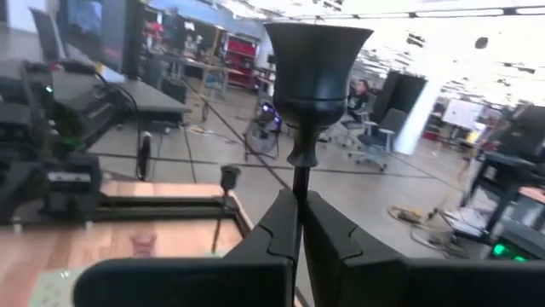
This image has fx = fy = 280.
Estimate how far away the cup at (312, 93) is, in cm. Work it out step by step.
Physical span ~ 4.6 cm
Edge pixels: (306, 167), (319, 24)
Span in the image = sqrt((319 - 306)**2 + (167 - 24)**2) = 144 px
Depth = focal length * physical span / span in the image = 280 * 4.6 / 144 = 8.9 cm
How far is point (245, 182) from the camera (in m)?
2.886
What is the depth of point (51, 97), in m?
0.429
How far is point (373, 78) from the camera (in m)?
4.818
